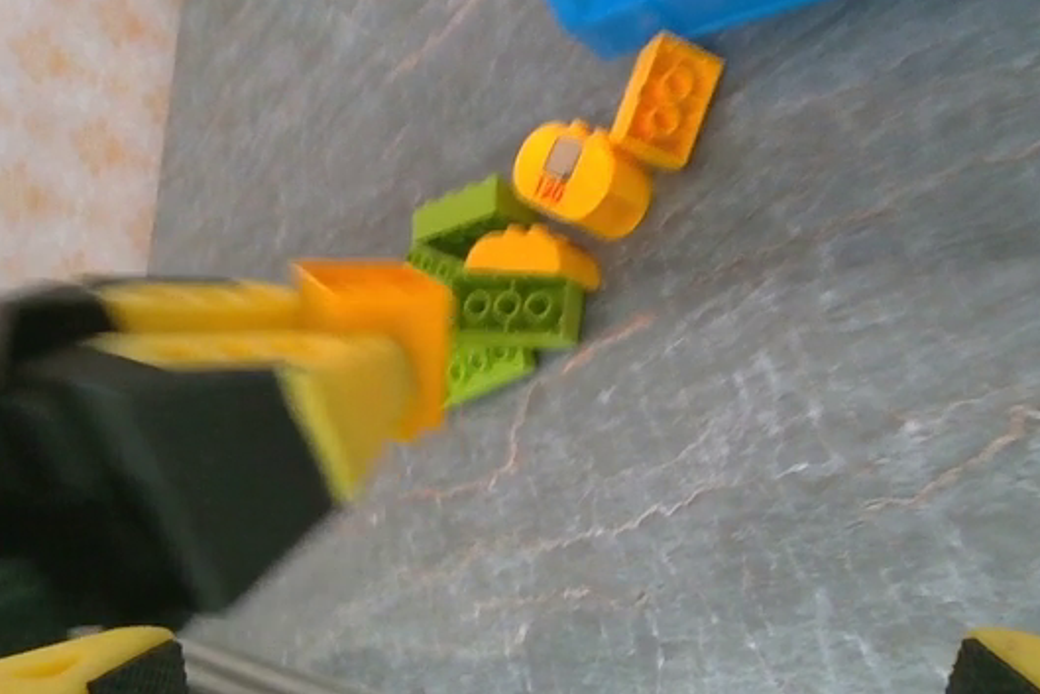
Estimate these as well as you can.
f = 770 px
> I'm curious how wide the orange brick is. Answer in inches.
About 1.5in.
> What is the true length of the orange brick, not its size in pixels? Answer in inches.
About 2.1in.
